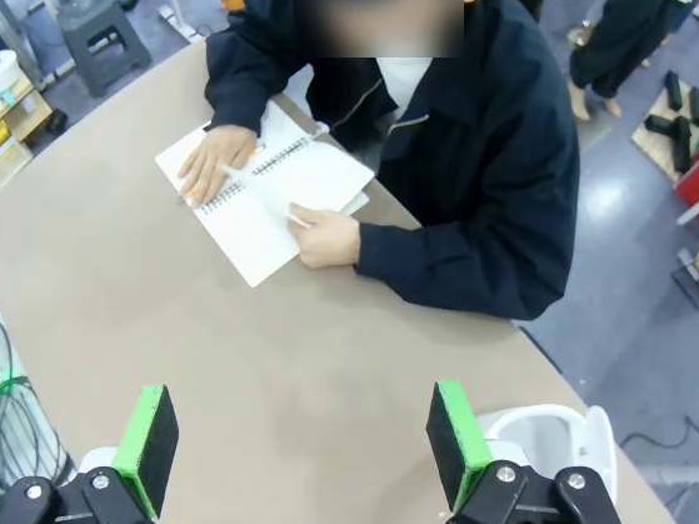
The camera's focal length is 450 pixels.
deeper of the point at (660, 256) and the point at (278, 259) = point at (660, 256)
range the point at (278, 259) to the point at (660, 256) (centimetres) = 162.9
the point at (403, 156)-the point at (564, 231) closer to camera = point at (564, 231)
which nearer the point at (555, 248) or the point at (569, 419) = point at (569, 419)
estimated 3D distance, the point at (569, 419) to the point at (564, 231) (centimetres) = 22.3
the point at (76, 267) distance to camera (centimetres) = 64.8
